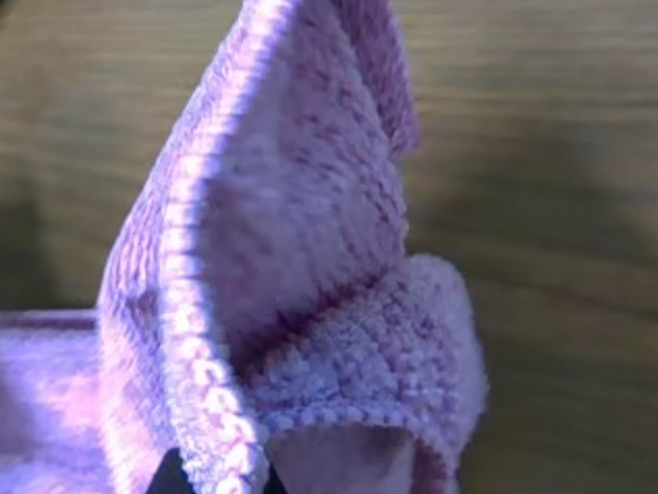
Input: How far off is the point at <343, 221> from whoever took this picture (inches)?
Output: 4.9 inches
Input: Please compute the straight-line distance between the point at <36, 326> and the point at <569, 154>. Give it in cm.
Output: 19.1 centimeters
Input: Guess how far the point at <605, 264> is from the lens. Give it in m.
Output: 0.206 meters
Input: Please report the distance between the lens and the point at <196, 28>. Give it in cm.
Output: 29.1 centimeters
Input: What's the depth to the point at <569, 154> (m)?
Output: 0.223 meters
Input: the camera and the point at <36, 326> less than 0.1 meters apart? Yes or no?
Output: no
